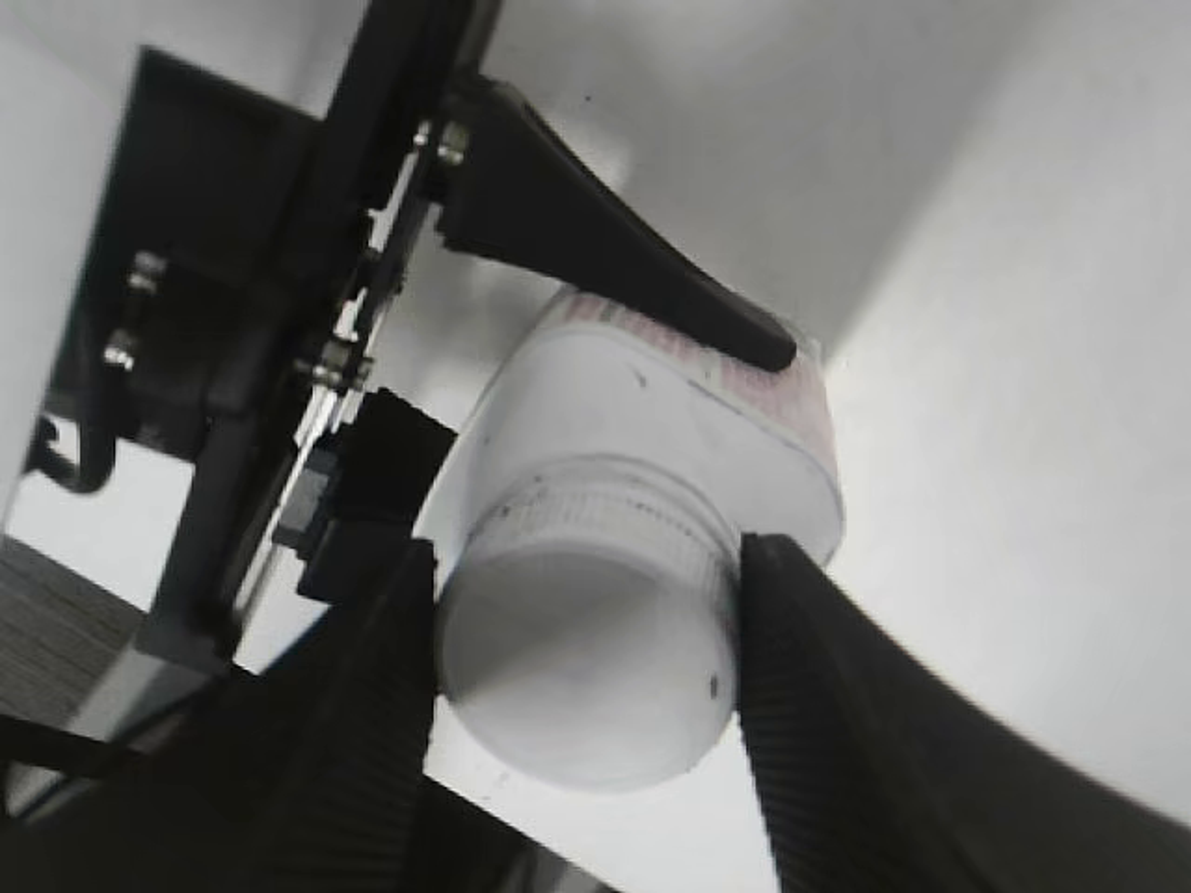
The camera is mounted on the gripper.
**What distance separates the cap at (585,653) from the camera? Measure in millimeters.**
107 mm

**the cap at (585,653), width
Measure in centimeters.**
3.5 cm

